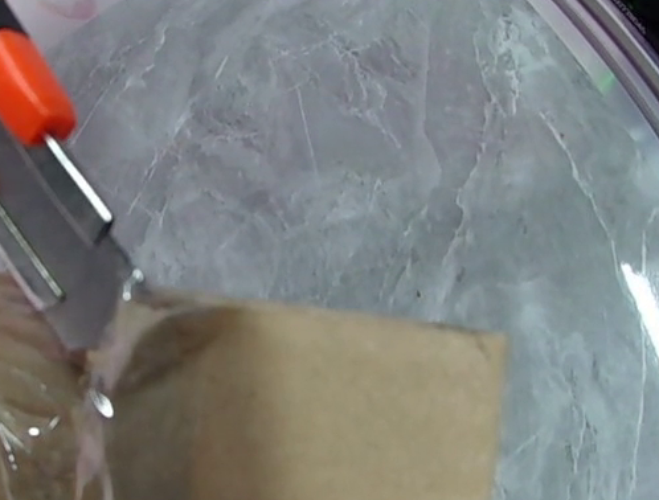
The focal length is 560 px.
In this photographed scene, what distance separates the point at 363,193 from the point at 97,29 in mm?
305

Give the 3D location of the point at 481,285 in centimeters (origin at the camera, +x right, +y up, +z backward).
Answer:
(7.1, -1.5, -25.2)

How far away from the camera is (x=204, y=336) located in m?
0.071

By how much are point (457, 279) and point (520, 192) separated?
56 mm

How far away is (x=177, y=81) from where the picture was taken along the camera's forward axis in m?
0.363

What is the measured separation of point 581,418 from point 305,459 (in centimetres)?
19.5

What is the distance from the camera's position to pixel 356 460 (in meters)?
0.065

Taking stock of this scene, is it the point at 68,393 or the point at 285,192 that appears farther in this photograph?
the point at 285,192

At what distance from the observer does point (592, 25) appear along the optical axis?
0.940ft

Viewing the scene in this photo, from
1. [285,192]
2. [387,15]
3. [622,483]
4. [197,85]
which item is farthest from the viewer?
[197,85]

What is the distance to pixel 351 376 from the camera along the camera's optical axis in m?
0.068

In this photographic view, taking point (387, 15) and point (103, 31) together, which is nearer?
point (387, 15)

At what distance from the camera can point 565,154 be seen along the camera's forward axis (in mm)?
262

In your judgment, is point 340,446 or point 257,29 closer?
point 340,446

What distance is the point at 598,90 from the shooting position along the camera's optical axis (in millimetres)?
269

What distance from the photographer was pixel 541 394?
0.225 m

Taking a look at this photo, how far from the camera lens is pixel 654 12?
26.4 cm

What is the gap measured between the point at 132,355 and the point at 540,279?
0.697ft

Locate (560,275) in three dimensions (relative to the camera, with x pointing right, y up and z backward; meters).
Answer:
(0.108, -0.009, -0.242)

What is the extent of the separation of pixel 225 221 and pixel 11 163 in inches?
9.10

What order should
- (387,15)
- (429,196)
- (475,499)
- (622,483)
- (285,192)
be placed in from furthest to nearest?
(387,15) > (285,192) > (429,196) > (622,483) > (475,499)

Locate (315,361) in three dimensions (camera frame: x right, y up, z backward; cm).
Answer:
(-0.2, -1.4, -6.9)

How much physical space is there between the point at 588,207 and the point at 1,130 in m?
0.249
